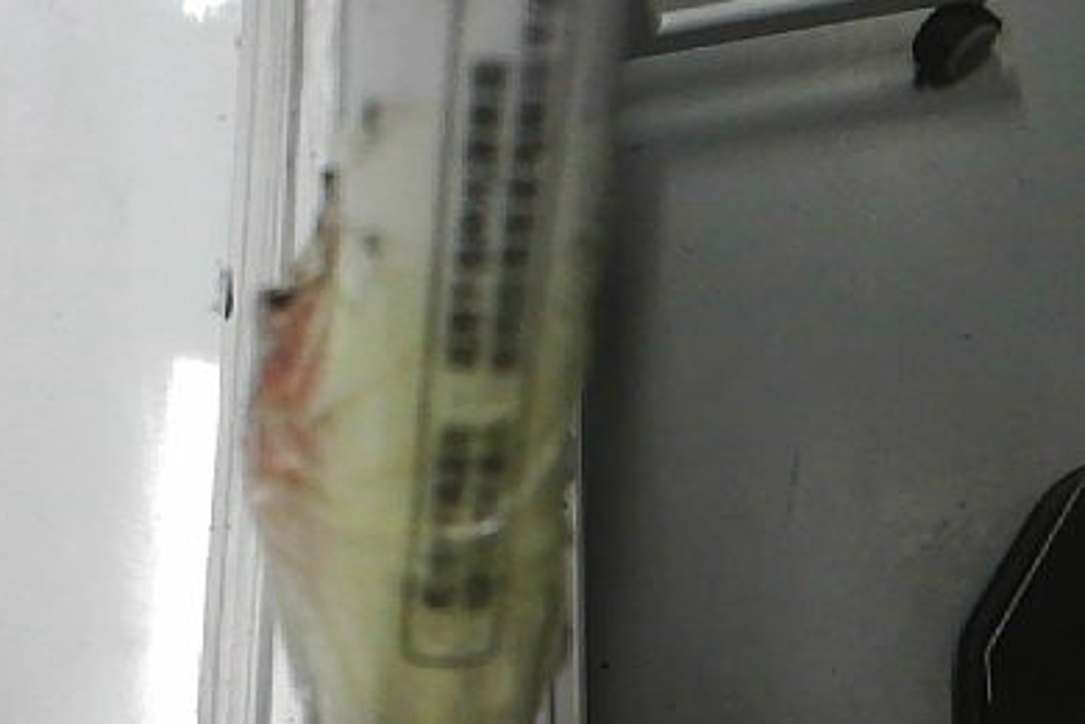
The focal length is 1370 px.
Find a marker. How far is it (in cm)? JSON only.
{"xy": [454, 421], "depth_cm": 7.6}
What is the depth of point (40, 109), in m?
0.245
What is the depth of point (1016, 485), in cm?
102.3
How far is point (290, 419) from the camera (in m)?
0.080
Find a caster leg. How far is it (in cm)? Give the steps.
Location: (950, 43)
Edges: (913, 44), (994, 44)
Size in pixels = 994 - 913 = 81 px
True size: about 6.3 cm
Depth = focal length * true size / size in pixels = 1370 * 6.3 / 81 = 106.6 cm
